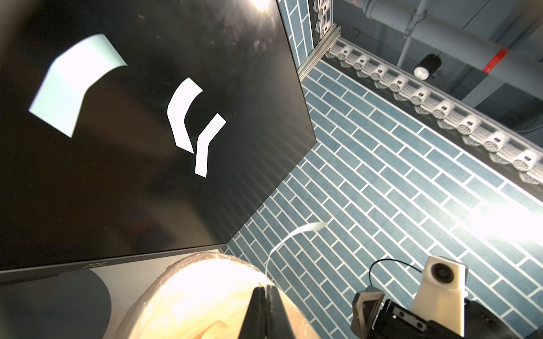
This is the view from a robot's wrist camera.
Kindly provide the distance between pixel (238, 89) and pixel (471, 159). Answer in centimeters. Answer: 72.7
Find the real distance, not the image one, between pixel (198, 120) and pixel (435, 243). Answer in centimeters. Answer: 73.2
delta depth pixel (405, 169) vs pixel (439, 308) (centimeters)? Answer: 39.0
